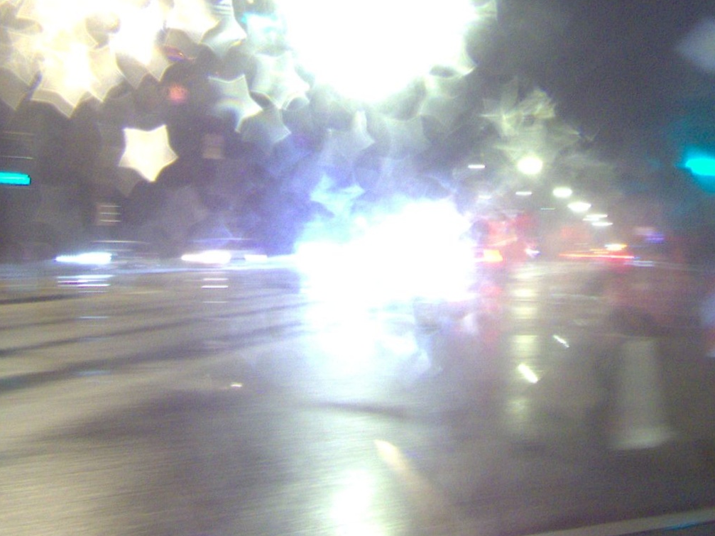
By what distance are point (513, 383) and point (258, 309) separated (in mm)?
6582

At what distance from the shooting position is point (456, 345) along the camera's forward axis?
9980mm

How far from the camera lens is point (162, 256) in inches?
1885

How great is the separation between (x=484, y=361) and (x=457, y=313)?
5744 mm

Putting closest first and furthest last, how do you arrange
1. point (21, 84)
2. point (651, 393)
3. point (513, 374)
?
point (651, 393)
point (513, 374)
point (21, 84)

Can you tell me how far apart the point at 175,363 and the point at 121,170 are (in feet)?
149

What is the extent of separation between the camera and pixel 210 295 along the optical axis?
15.2 metres

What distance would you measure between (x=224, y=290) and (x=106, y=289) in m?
2.86

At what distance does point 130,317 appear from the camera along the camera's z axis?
1124 centimetres

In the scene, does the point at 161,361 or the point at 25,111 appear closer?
the point at 161,361

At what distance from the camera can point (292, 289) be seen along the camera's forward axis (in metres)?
18.5

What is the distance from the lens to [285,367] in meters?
7.74

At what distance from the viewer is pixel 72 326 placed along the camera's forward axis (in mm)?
9884

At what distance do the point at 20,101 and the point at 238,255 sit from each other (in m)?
20.9

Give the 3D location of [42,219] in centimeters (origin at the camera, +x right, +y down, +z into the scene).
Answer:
(-1871, -278, 3984)

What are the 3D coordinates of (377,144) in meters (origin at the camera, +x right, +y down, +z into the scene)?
(0.96, -6.12, 36.11)

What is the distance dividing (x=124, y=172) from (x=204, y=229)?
8.52 meters

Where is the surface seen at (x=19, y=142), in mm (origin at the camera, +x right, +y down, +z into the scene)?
(-7344, -2614, 14445)

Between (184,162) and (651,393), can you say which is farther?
(184,162)

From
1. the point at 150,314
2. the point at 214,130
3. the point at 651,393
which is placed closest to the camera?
the point at 651,393

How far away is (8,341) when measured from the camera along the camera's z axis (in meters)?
8.48

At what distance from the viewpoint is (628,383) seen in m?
7.75

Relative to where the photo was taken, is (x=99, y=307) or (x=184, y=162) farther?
(x=184, y=162)
